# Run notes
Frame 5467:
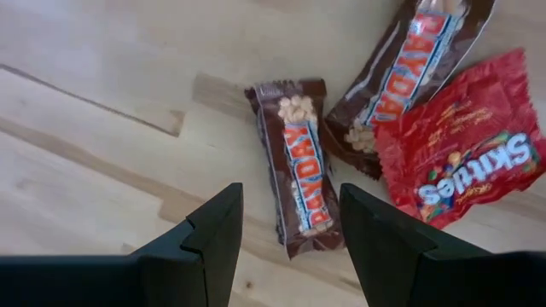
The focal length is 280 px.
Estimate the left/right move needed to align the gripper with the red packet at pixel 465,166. About 8.7 centimeters right.
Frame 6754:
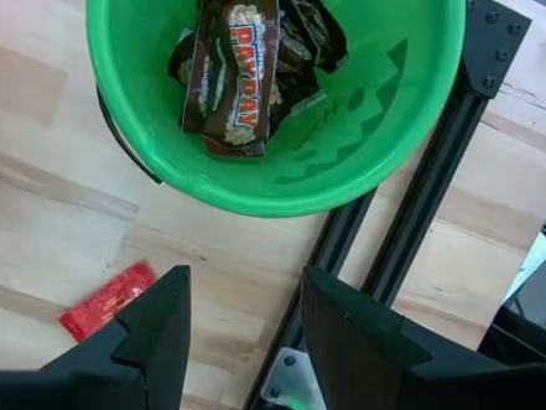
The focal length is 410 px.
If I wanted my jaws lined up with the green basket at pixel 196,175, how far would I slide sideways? From here, 2.0 centimeters left.
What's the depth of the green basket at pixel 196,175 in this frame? I'd say 18.5 centimeters.
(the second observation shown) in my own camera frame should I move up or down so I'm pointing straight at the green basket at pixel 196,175 It's up.
